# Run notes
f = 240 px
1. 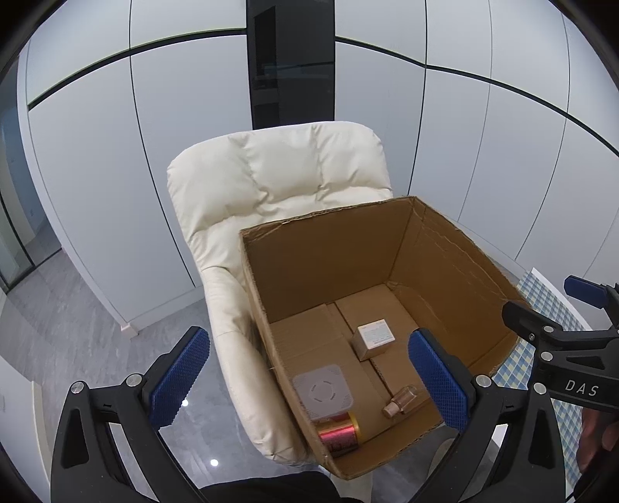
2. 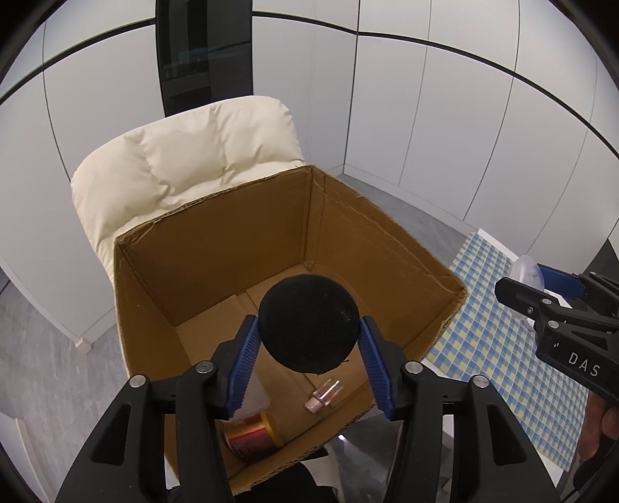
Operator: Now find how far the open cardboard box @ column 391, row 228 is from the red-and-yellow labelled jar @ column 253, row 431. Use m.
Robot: 0.299 metres.
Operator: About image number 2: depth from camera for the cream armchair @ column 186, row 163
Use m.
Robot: 0.408 metres.
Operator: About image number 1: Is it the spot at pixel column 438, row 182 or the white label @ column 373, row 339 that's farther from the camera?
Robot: The spot at pixel column 438, row 182.
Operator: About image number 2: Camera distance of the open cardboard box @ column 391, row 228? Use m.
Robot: 0.269 metres.
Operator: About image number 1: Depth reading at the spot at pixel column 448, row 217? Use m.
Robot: 1.368 metres.
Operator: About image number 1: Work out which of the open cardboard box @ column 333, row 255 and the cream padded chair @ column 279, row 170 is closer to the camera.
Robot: The open cardboard box.
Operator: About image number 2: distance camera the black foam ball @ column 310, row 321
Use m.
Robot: 0.117 metres.
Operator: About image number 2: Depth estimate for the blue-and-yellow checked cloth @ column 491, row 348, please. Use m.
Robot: 0.316 metres.
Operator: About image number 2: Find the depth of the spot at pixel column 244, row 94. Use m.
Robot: 0.739 metres.
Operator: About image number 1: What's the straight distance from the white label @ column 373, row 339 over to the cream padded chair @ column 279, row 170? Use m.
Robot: 0.382 metres.
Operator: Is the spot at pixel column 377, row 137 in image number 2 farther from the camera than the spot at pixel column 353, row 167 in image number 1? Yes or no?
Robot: Yes.
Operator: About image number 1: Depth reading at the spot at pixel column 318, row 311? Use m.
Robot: 0.443 metres.
